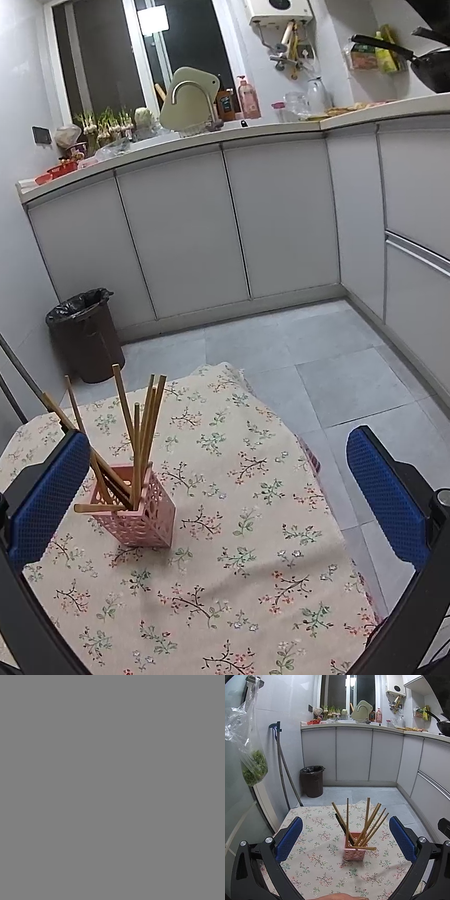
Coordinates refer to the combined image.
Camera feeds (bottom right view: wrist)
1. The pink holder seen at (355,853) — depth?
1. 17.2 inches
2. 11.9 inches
2
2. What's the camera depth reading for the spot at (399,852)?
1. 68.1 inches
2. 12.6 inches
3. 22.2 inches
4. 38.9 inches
2
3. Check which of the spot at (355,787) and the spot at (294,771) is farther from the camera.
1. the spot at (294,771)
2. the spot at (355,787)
2
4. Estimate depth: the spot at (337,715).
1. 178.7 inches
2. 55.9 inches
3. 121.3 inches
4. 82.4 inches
2
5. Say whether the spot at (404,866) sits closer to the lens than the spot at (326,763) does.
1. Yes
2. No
1
